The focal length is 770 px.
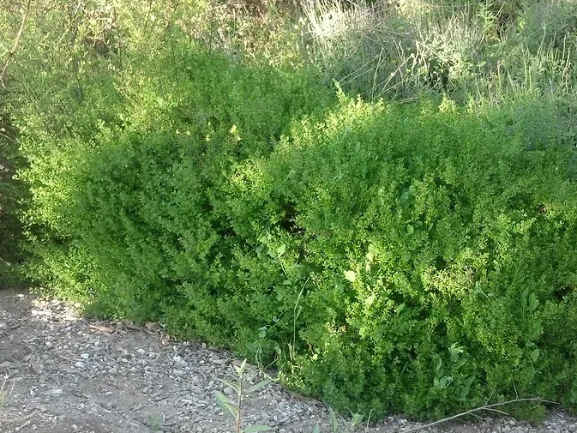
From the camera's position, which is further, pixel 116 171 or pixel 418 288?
pixel 116 171

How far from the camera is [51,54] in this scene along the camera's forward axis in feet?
15.9

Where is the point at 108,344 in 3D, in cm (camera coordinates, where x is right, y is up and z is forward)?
(-97, -69, 426)

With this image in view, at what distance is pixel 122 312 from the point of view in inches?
175

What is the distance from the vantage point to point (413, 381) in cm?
382

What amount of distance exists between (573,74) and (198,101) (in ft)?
8.90

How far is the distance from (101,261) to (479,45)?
3.28 metres

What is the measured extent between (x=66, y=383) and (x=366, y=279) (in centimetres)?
152

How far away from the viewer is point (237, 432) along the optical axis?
8.59 feet

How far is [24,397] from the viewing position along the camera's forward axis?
3.47 metres

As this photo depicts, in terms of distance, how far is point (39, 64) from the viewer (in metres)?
4.79

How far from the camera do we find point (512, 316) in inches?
146

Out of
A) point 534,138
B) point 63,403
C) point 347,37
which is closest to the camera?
point 63,403

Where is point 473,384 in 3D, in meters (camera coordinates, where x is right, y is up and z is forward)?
(0.92, -0.84, 3.81)

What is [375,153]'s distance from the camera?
12.8ft

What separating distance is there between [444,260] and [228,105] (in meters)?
1.56

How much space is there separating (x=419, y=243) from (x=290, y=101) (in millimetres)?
1348

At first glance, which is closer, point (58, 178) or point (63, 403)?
point (63, 403)

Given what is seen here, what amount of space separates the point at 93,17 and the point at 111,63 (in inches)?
26.4

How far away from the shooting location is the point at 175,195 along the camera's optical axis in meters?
4.26

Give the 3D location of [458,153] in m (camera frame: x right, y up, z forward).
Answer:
(0.87, 0.32, 3.89)

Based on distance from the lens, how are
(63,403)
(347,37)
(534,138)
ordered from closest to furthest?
(63,403), (534,138), (347,37)

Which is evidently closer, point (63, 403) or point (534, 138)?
point (63, 403)
